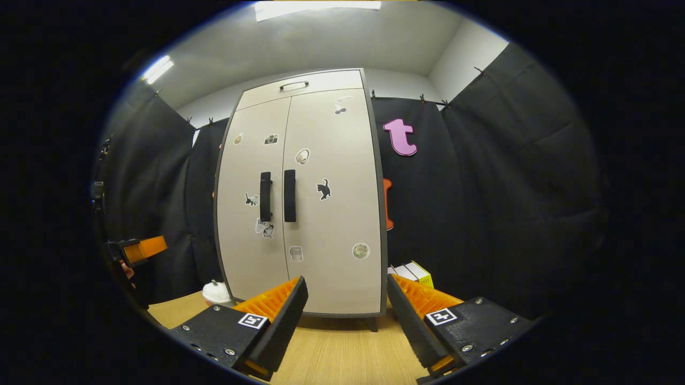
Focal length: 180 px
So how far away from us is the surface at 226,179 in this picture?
It's about 46.5 cm away.
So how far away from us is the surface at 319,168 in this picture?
It's about 44.6 cm away.
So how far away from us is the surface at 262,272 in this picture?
It's about 42.4 cm away.
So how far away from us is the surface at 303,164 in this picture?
It's about 45.1 cm away.
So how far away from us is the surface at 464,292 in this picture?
It's about 66.4 cm away.
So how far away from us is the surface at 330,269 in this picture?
It's about 41.7 cm away.
